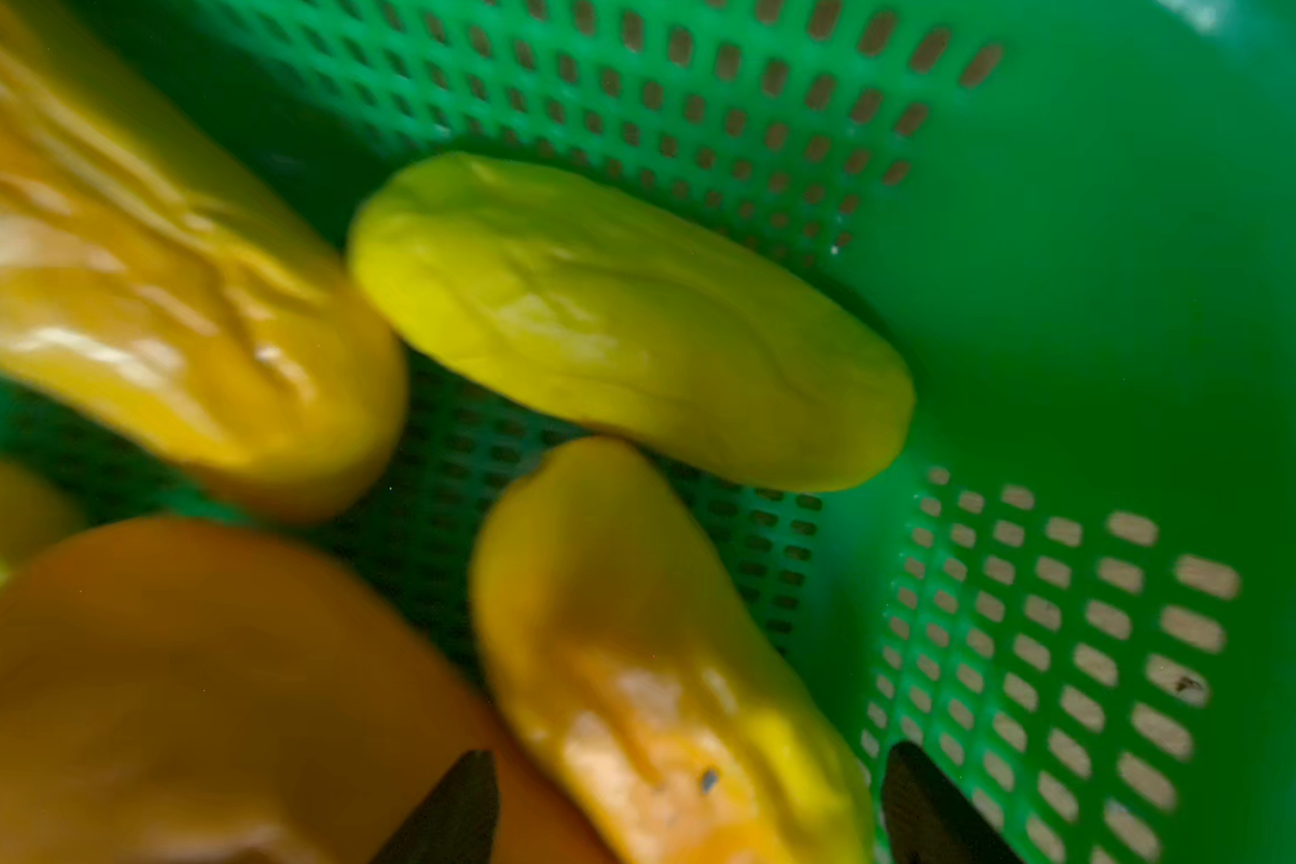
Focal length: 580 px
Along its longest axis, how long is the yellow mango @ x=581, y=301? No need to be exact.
0.13 m
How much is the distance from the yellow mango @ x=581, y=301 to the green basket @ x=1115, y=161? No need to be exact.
0.09 m
